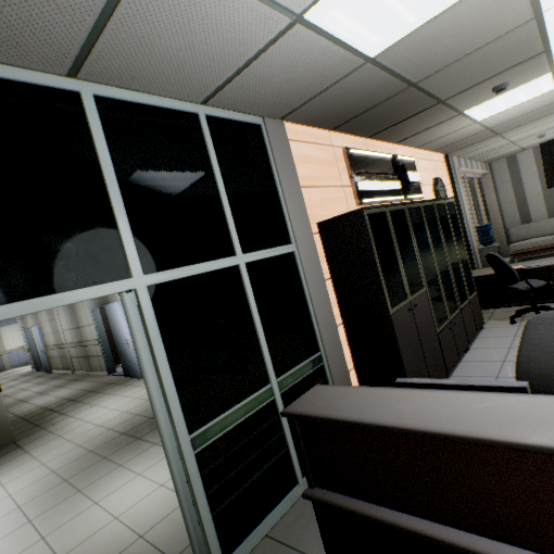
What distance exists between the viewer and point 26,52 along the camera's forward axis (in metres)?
1.73

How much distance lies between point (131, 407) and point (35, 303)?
5435mm

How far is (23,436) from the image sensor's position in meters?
6.24

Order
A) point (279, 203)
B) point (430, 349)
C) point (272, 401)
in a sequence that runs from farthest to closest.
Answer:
point (430, 349)
point (279, 203)
point (272, 401)

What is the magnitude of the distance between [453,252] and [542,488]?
4704mm

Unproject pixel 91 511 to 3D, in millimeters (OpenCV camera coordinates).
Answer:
(-1864, 2351, 3302)

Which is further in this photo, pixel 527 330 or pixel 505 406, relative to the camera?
pixel 527 330

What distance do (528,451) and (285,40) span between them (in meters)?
2.49

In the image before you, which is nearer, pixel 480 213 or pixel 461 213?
pixel 461 213

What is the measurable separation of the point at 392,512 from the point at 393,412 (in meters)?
0.44

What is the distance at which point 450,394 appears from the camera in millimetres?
1464

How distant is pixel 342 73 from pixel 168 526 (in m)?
4.07

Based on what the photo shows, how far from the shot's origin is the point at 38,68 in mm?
1866

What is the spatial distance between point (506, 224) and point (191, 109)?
12274mm

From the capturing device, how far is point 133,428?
5273 mm

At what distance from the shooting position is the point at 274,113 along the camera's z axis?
3340mm

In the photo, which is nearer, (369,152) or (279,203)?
(279,203)

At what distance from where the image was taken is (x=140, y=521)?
297cm

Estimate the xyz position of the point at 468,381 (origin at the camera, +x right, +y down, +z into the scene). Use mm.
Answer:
(818, 454, 1548)

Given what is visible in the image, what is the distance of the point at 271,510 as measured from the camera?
2.63m

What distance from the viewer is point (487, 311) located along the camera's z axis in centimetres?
694

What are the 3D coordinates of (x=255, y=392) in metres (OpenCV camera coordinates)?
(-0.18, 0.92, 2.73)

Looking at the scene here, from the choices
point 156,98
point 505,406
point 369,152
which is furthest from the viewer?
point 369,152
